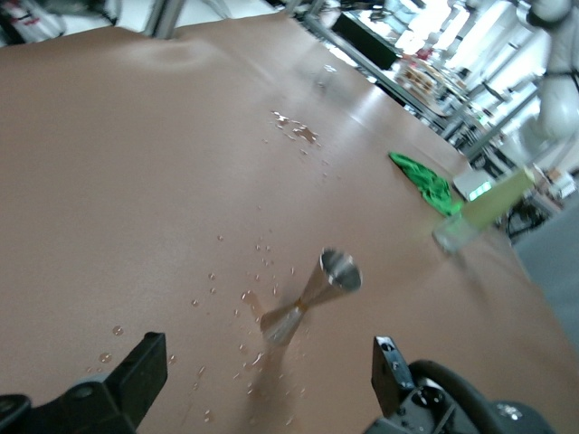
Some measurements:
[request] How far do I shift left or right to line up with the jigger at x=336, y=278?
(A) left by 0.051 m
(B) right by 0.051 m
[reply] (B)
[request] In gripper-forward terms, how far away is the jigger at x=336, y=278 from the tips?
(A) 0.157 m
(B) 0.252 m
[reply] (A)
